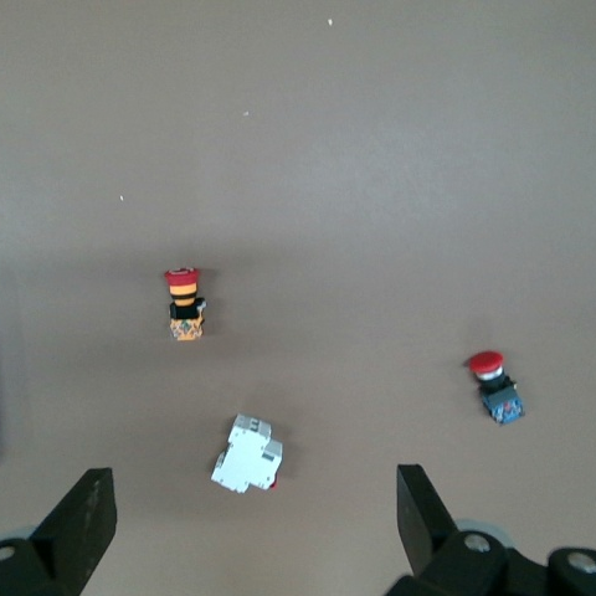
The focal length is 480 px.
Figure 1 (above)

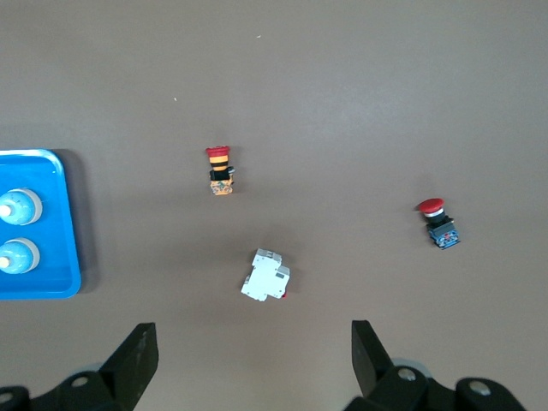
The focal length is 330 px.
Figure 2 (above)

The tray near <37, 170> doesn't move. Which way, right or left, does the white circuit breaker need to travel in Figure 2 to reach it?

left

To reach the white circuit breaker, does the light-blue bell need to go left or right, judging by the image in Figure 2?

right

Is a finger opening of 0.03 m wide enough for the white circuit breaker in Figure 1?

no

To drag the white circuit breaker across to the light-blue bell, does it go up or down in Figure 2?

up

